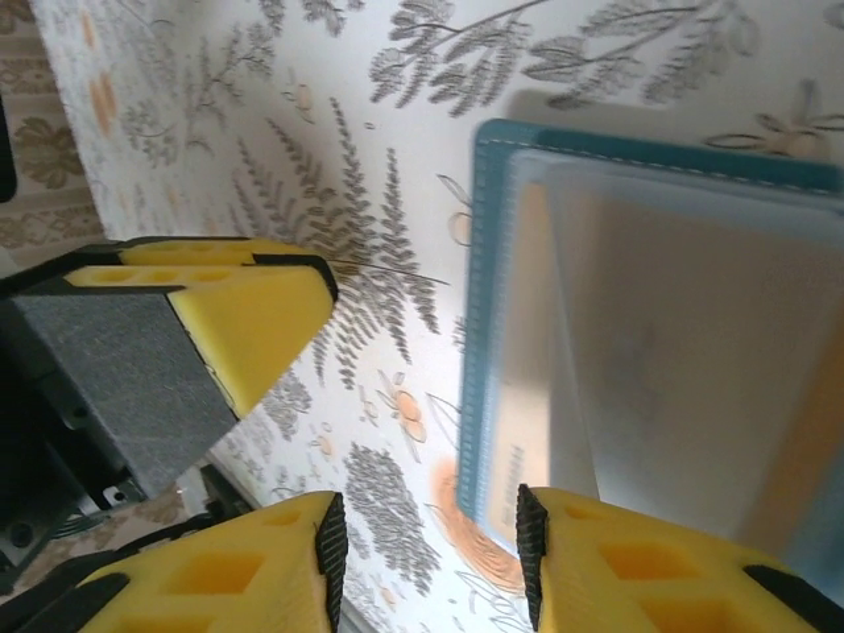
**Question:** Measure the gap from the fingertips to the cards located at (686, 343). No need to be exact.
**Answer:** approx. 5 cm

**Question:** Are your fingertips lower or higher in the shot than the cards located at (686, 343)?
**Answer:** lower

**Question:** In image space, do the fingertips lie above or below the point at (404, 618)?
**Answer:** above

